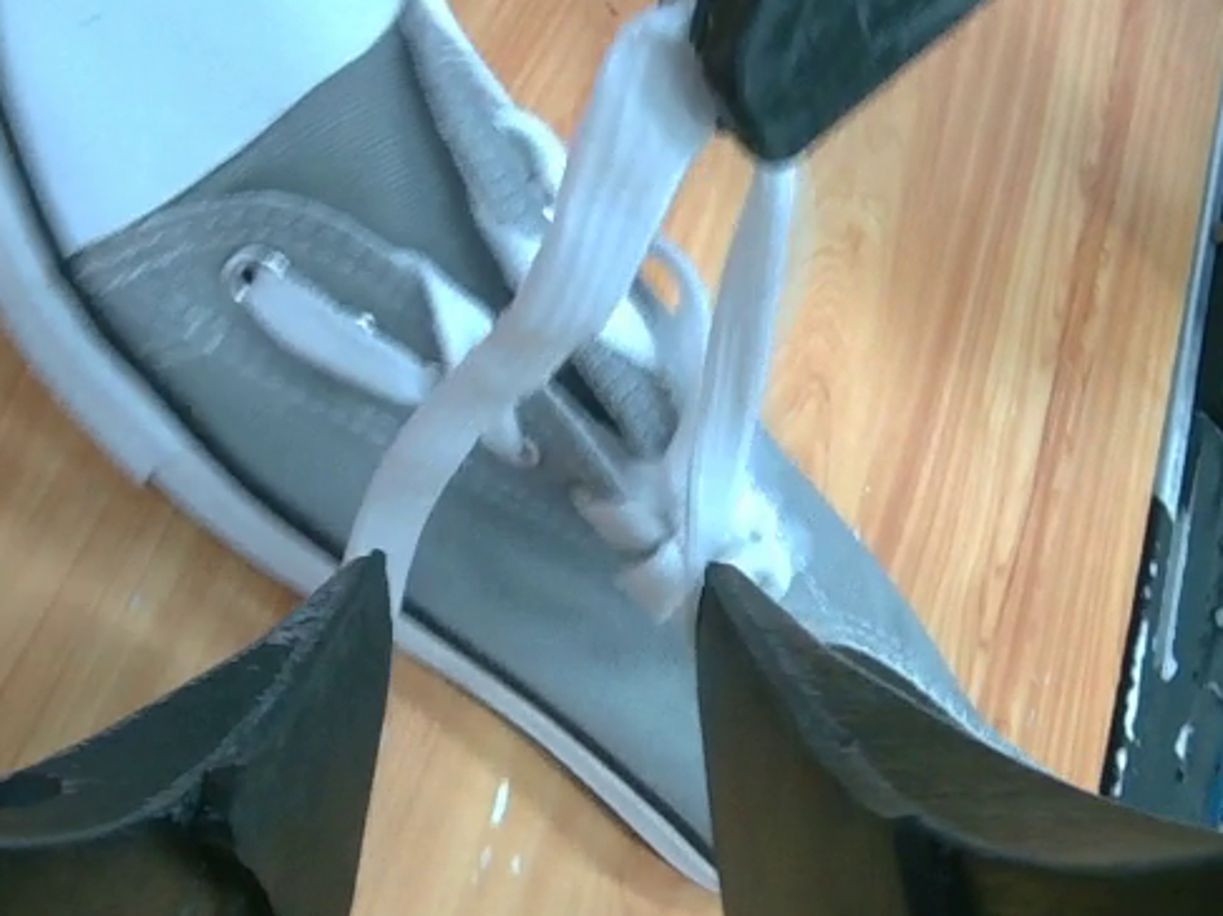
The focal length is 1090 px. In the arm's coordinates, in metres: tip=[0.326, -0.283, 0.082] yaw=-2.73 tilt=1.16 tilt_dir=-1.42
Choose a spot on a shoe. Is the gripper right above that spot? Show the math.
Shoe: pixel (300, 255)
Going straight down, the gripper lands at: (352, 605)
Gap right in the picture ≈ -0.027 m
Gap up in the picture ≈ 0.051 m
Picture right, in the arm's axes = (cos(yaw), sin(yaw)) = (cos(-2.73), sin(-2.73)) = (-0.916, -0.400)
Picture up, in the arm's axes = (-sin(yaw), cos(yaw)) = (0.400, -0.916)
Move = gap right × picture right + gap up × picture up = -0.027 × (-0.916, -0.400) + 0.051 × (0.400, -0.916) = (0.045, -0.036) m
Goal = tip + move = (0.326, -0.283) + (0.045, -0.036) = (0.371, -0.319) m
Distance to move = √(0.045² + (-0.036)²) = 0.058 m
Lined up (within 0.02 m)? 0.058 ≥ 0.02, so no
